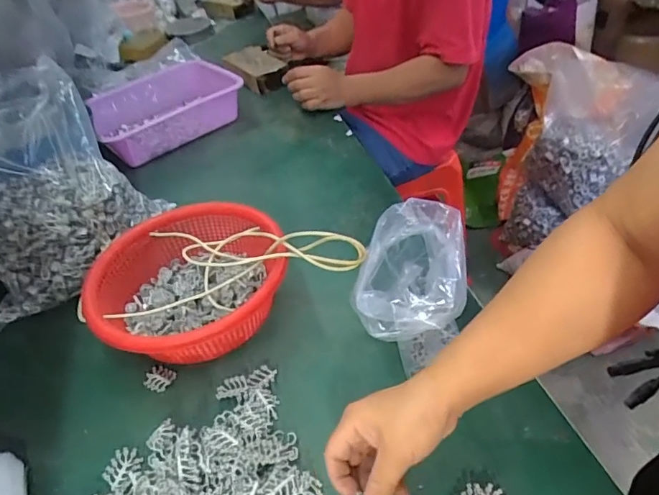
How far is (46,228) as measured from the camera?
0.586 meters

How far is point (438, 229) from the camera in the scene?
0.496m

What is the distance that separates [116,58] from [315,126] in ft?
2.491

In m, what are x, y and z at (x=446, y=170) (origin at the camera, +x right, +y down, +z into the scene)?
(0.297, -0.193, 1.175)

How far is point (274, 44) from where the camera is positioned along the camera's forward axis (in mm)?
982

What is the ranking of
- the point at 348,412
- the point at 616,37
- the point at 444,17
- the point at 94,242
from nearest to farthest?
the point at 348,412 < the point at 94,242 < the point at 444,17 < the point at 616,37

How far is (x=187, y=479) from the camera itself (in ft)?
1.368

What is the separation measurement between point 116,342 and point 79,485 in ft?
0.459

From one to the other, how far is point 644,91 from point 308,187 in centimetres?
89.7

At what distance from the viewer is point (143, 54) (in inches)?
53.84

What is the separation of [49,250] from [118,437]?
0.259 m

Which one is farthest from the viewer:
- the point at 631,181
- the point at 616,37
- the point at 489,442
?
the point at 616,37

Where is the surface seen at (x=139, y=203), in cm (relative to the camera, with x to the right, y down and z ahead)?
(-27.8, -6.5, 69.3)

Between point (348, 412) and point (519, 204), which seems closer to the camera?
point (348, 412)

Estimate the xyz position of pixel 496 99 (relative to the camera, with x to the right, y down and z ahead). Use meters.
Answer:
(0.552, -0.488, 1.534)

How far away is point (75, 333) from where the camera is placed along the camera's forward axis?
23.97 inches

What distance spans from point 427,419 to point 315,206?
430mm

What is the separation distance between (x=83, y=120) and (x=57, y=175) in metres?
0.107

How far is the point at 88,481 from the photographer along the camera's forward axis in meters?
0.462

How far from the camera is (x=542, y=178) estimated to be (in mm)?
1303

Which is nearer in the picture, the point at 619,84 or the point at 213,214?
the point at 213,214

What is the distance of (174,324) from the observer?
1.765 ft

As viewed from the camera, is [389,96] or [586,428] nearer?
[389,96]
